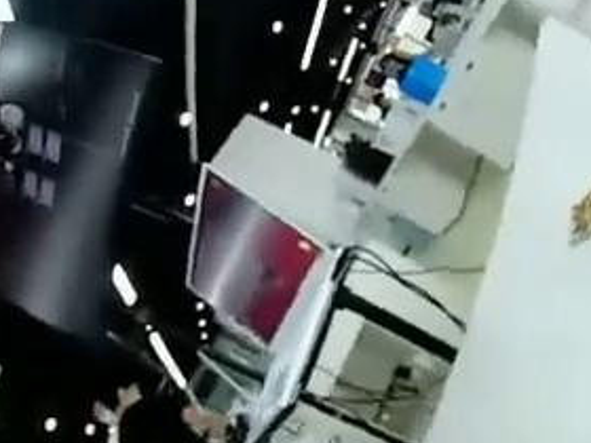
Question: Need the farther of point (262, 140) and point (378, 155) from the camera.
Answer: Point (262, 140).

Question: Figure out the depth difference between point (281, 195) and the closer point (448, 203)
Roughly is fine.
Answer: 1.0 m.

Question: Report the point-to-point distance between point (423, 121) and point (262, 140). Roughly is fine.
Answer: 2.2 m.

